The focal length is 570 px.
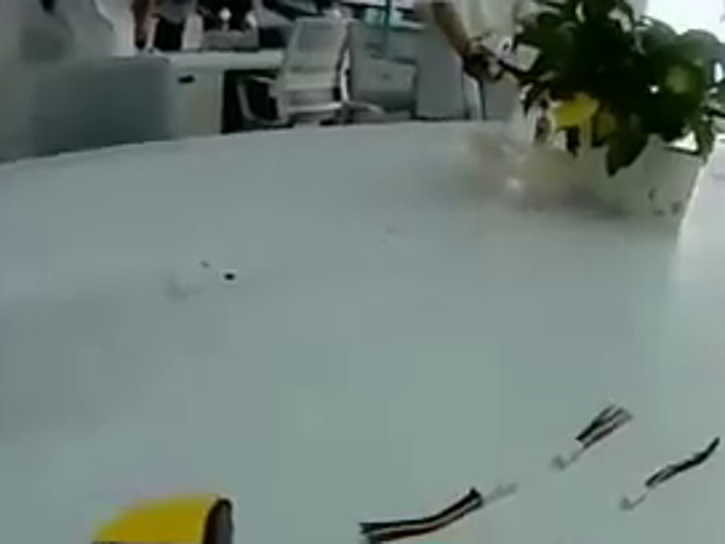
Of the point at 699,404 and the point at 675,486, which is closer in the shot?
the point at 675,486

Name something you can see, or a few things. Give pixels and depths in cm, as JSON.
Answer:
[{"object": "striped lead", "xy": [425, 526], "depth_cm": 26.1}, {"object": "white table", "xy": [75, 388], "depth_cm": 34.8}, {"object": "potted plant", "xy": [635, 92], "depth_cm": 65.0}]

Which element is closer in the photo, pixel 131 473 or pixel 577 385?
pixel 131 473

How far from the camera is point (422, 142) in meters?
1.10

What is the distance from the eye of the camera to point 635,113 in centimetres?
66.3

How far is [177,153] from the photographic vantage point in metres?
0.92

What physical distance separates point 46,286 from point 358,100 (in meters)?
2.44

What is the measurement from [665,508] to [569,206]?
1.863 ft

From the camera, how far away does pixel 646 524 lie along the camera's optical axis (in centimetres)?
24.9

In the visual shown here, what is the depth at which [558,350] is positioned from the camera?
0.41m

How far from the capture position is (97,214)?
64.4 cm

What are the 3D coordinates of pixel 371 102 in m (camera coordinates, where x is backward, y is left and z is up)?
(-2.753, -0.023, 0.841)

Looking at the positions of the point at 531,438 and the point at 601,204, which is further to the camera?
the point at 601,204

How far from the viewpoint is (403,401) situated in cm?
35.6

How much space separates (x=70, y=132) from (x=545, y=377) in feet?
3.10

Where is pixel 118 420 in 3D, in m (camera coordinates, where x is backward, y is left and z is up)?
(-0.324, 0.159, -0.090)

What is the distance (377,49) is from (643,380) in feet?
8.59

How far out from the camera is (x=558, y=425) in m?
0.33
